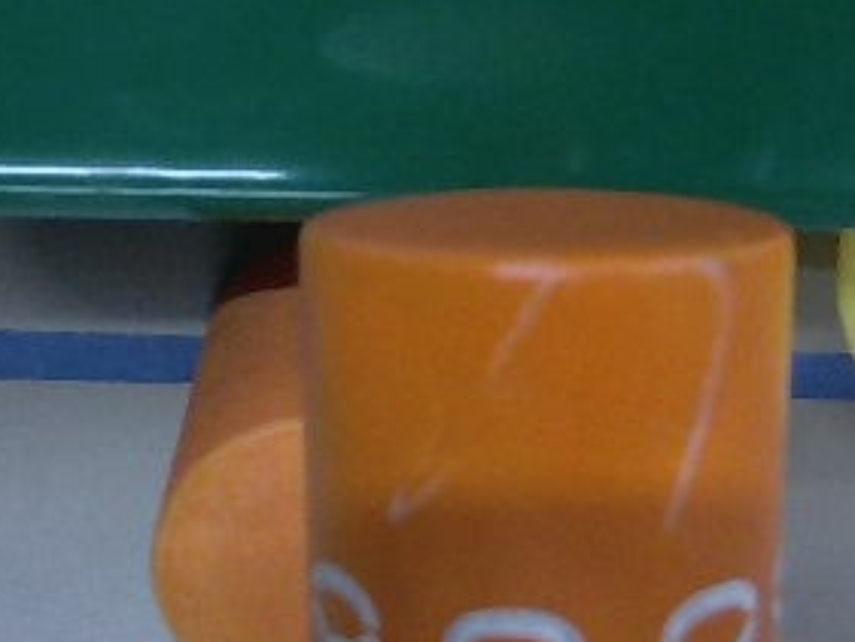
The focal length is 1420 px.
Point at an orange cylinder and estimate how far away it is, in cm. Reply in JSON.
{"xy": [546, 397], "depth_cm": 11.3}
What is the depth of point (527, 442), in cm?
11.4
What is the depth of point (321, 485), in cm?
12.7
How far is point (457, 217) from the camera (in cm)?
13.4
